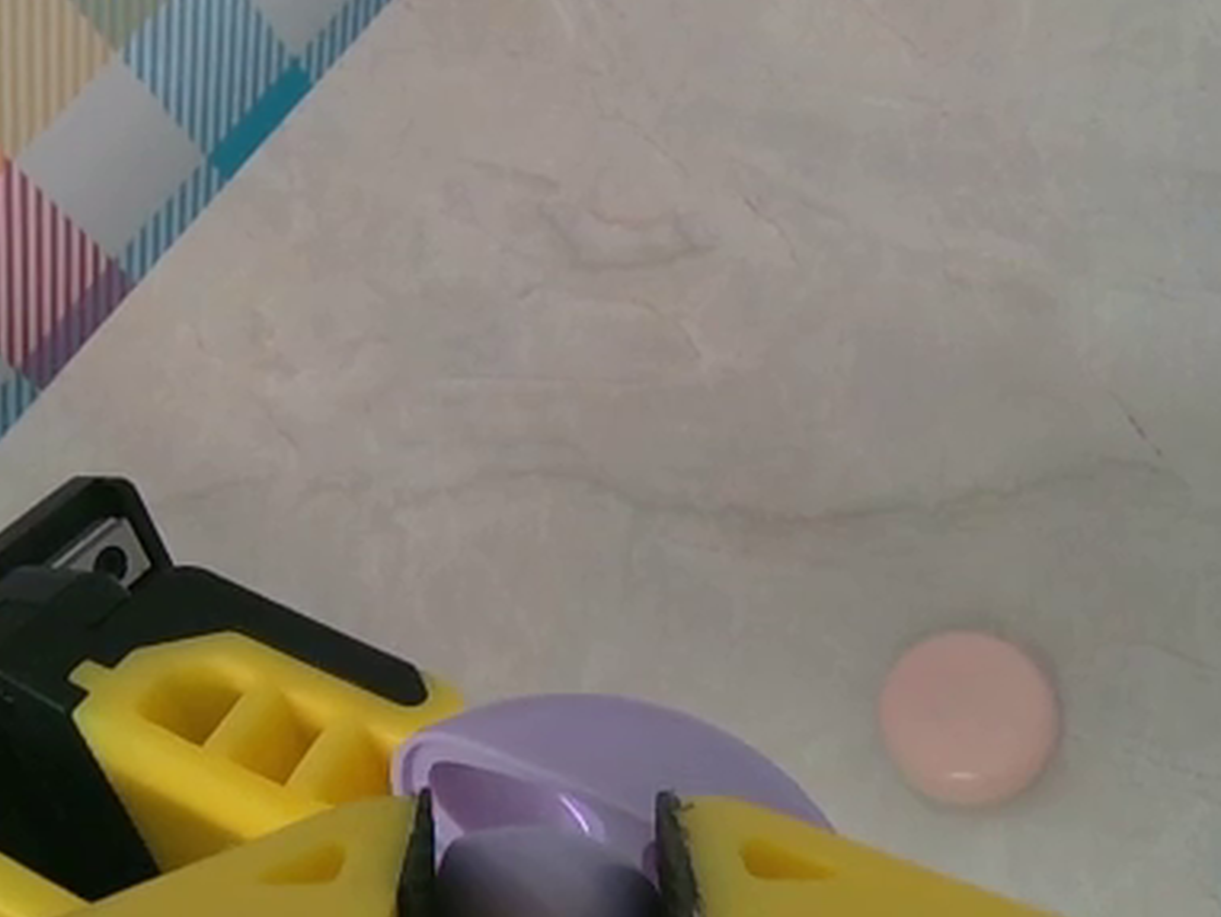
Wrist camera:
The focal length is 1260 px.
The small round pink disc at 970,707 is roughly 0.048 m across.
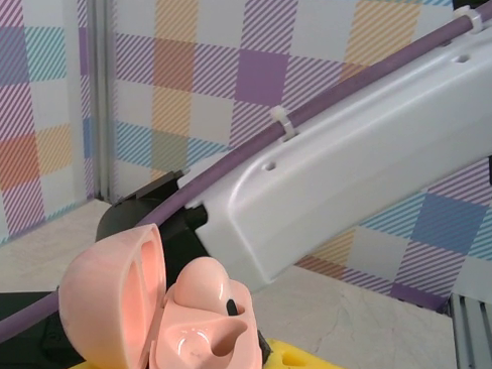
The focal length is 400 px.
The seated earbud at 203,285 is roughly 0.012 m across.
